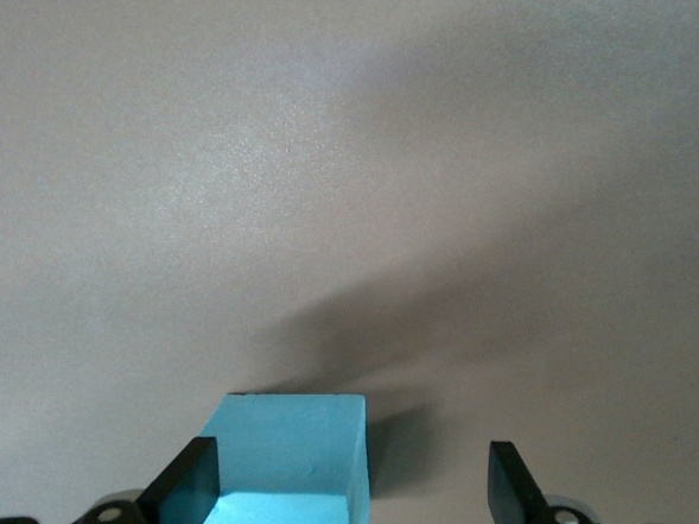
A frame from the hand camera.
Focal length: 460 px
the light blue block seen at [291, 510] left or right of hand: Left.
